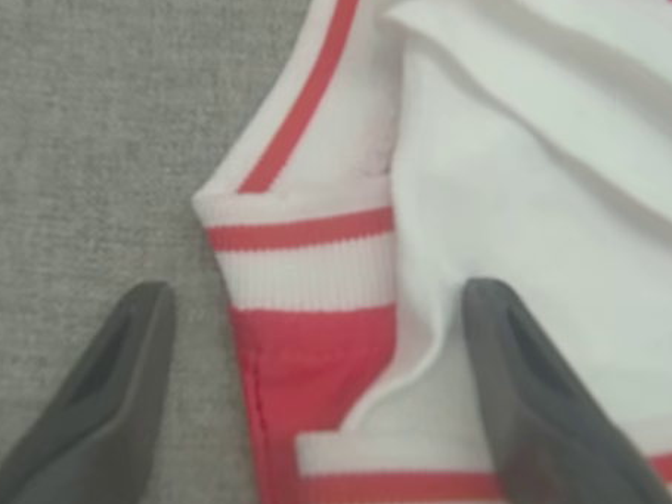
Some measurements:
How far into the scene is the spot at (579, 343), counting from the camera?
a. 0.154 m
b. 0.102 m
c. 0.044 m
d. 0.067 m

b. 0.102 m

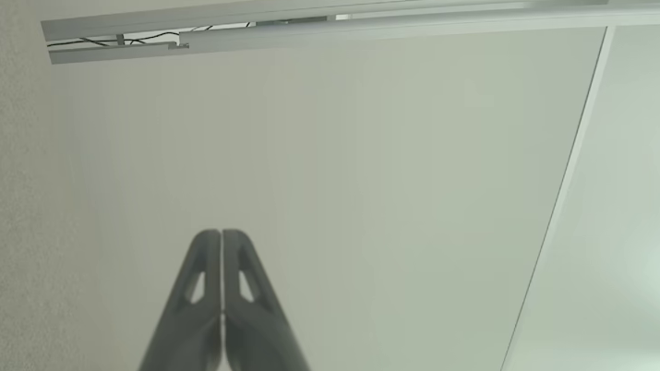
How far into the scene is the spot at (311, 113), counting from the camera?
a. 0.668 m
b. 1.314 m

a. 0.668 m

